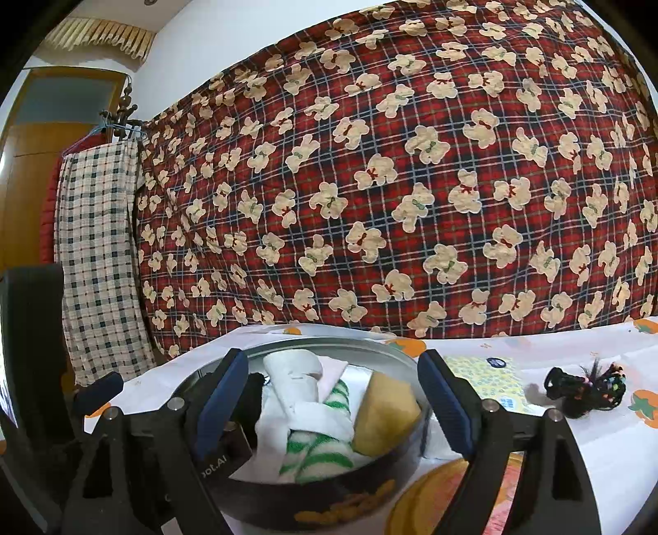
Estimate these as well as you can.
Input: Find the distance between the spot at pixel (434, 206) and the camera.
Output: The range from the camera to the spot at pixel (434, 206) is 15.1 in.
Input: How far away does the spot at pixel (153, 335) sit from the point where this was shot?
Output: The distance between the lens and the spot at pixel (153, 335) is 30.3 in.
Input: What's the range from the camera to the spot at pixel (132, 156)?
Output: From the look of it, the spot at pixel (132, 156) is 26.4 in from the camera.
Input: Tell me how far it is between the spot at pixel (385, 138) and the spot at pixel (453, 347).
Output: The segment joining the spot at pixel (385, 138) and the spot at pixel (453, 347) has a length of 15.3 in.
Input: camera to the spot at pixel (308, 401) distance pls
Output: The z-distance from the camera to the spot at pixel (308, 401) is 7.9 in.
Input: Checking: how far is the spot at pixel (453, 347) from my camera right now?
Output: The depth of the spot at pixel (453, 347) is 16.0 in.
